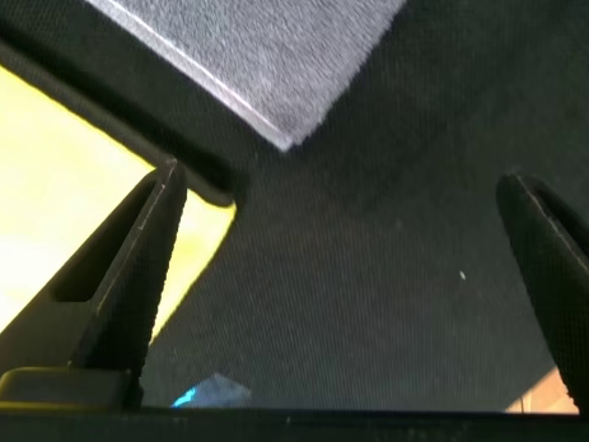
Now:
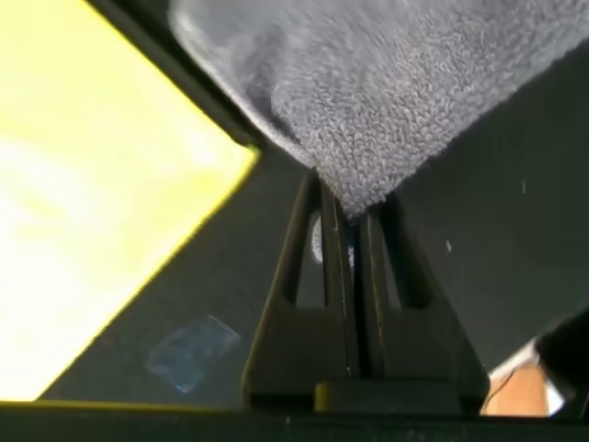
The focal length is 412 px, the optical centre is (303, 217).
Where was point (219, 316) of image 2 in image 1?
[226, 374]
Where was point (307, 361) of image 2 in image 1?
on the gripper
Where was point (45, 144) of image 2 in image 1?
[7, 232]
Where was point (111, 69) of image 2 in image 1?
[58, 144]
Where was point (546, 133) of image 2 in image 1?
[553, 137]
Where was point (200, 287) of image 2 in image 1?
[200, 348]
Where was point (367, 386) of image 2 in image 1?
on the gripper
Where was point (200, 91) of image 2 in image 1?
[159, 152]
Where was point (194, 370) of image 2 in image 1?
hidden
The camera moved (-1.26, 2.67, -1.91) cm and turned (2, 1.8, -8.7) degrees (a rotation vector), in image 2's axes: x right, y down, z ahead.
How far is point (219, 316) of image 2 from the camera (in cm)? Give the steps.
Match in image 1: (226, 374)
Lens distortion: small
Corrected for the turn = (226, 374) rotated by (-2, -1.8, 8.7) degrees = (187, 377)
Parallax in y = 377 - 316 = 61 px
Pixels from centre = 377 - 217 = 160 px
Depth = (focal length · move down - pixels from centre · move ahead) / parallax = (412 · 2.67 - 160 · (-1.91)) / 61 = (1100.04 - (-305.6)) / 61 = 1405.64 / 61 = 23.0 cm
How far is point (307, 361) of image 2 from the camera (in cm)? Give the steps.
Match in image 1: it moves with the camera, so can't triangulate
Estimated depth ≈ 7.8 cm
